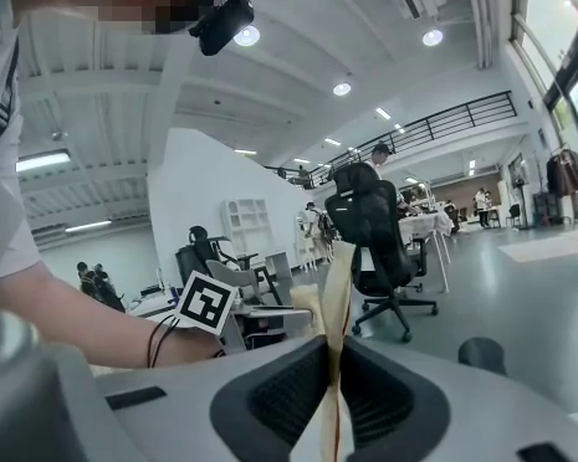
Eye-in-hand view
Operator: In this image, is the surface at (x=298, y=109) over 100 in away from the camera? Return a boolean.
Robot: True
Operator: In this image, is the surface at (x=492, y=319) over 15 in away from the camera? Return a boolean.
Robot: True
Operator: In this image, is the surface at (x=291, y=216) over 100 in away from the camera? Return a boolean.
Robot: True
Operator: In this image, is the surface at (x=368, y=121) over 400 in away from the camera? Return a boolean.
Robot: False
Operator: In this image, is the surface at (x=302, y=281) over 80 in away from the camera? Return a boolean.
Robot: True
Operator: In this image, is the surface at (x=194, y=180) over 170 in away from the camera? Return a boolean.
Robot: False
